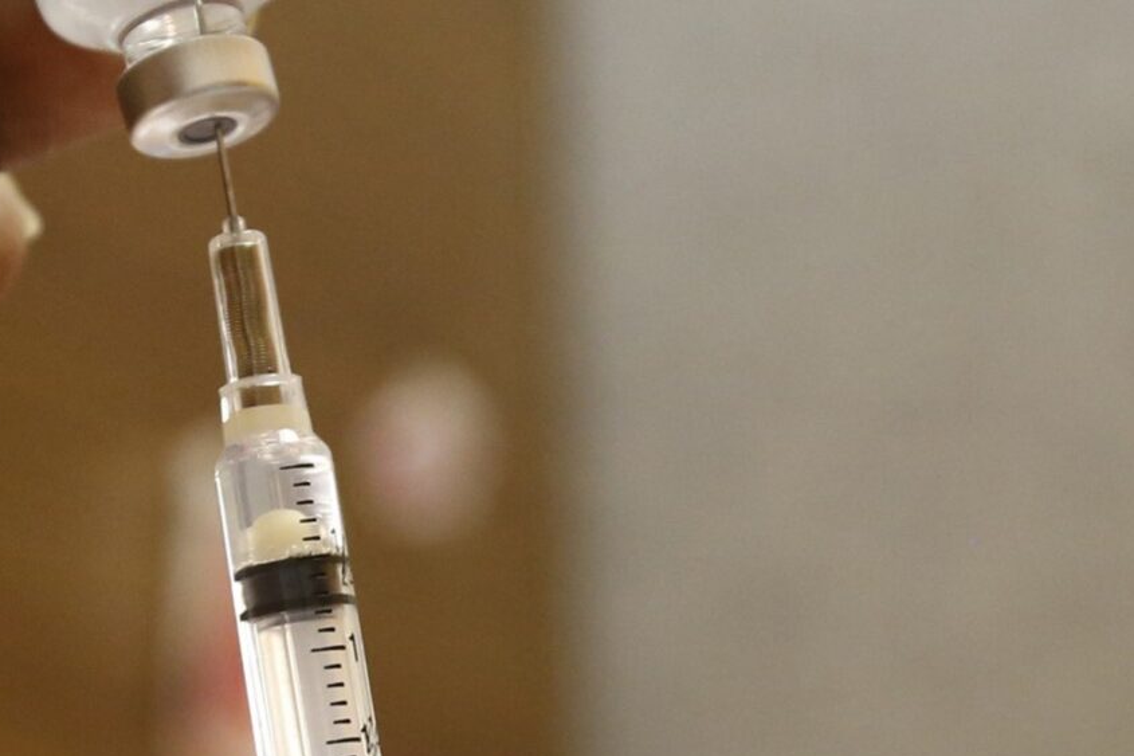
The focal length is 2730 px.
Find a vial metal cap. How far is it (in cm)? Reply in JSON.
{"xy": [199, 96], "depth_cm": 23.6}
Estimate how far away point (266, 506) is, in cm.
24.9
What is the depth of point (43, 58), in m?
0.28
